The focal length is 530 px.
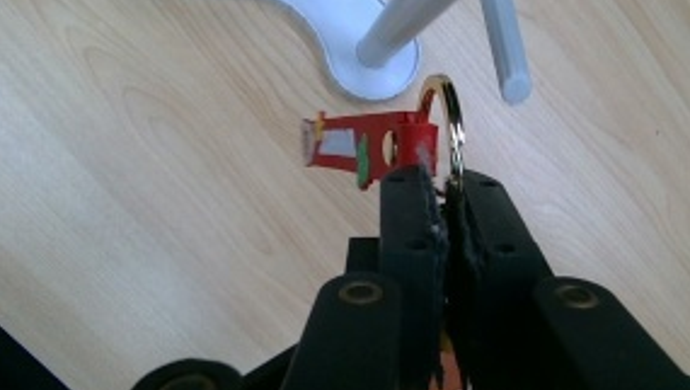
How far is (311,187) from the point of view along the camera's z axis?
326 millimetres

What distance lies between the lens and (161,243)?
31.8cm

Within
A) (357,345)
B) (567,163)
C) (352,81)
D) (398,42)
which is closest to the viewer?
(357,345)

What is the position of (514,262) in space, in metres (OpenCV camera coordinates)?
(0.025, 0.010, 0.076)

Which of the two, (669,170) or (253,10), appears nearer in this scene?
(253,10)

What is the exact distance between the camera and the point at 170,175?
0.317 metres

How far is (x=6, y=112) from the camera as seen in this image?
0.306m

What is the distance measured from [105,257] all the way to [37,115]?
3.45 inches

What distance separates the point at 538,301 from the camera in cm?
7.0

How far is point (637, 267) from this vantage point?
355 mm

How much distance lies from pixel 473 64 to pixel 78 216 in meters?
0.253

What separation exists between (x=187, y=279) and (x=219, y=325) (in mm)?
33

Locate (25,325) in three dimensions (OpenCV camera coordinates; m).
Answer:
(-0.178, 0.073, 0.312)

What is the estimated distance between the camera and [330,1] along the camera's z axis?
30.8 centimetres

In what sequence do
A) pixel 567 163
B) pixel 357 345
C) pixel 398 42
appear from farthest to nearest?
pixel 567 163 > pixel 398 42 > pixel 357 345

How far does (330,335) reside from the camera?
0.211 feet

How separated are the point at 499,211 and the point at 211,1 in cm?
27.4

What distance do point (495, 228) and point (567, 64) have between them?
30.1cm

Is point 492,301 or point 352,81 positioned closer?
point 492,301

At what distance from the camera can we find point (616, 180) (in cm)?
35.0

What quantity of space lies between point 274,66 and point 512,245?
26.5 cm

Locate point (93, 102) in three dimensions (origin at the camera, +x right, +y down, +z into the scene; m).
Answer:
(-0.141, -0.052, 0.310)

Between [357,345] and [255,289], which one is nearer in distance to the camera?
[357,345]
